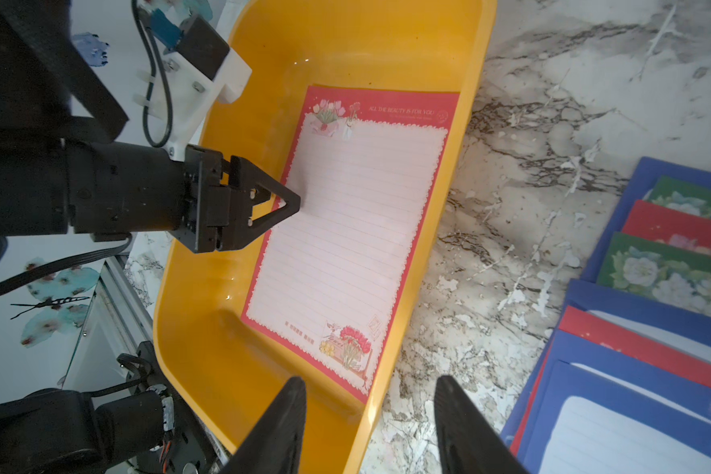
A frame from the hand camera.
(1) Relative to the gripper, how far over to the left or right is the yellow-orange storage box at pixel (351, 41), in centimeters?
Solution: Left by 1.4 cm.
(2) Along the approach direction, how far is the yellow-orange storage box at pixel (351, 41) past the fingertips?
a: 24.5 cm b: 41.1 cm
Solution: a: 24.5 cm
